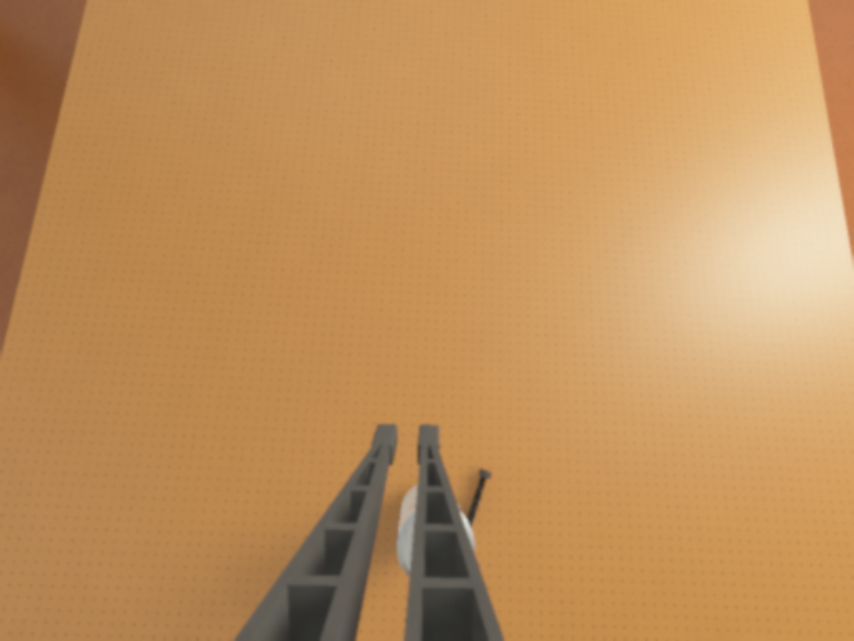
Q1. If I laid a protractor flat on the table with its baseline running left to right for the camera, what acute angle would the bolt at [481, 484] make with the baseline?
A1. Approximately 70 deg.

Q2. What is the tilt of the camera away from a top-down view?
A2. Approximately 13 deg.

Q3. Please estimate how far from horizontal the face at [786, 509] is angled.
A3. Approximately 0 deg.

